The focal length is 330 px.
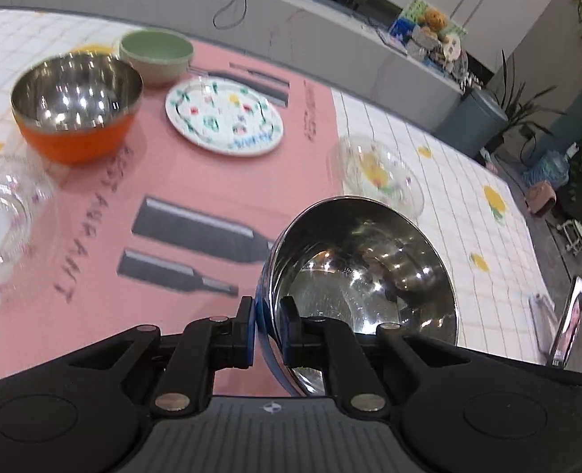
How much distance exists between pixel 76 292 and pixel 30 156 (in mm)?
149

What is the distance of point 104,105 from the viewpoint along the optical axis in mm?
256

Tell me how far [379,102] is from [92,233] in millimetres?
1567

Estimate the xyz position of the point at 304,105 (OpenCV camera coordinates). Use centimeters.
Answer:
(2.2, -19.0, 46.0)

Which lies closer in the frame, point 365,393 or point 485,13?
point 365,393

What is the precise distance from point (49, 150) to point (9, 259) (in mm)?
93

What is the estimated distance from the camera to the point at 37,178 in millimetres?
227

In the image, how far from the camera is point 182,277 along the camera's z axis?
24.7cm

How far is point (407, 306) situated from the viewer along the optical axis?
19.7 cm

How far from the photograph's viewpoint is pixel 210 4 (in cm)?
110.8

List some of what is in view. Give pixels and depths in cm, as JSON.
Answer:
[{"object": "long grey bench", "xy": [270, 4], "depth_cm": 113.3}, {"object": "green bowl", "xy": [156, 51], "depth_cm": 35.4}, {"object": "painted plate", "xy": [224, 116], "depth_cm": 36.7}, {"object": "orange steel bowl", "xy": [76, 106], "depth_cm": 24.4}]

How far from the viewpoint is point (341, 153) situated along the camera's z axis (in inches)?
16.79

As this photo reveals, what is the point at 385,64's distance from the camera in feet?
4.44

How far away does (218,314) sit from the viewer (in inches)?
9.62

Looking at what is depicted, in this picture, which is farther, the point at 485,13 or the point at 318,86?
the point at 485,13

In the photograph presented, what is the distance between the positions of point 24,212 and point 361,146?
16.54 inches

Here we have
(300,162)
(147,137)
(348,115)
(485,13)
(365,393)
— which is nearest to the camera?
(365,393)

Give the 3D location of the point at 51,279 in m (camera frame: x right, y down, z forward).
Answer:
(-0.175, 0.033, 0.197)
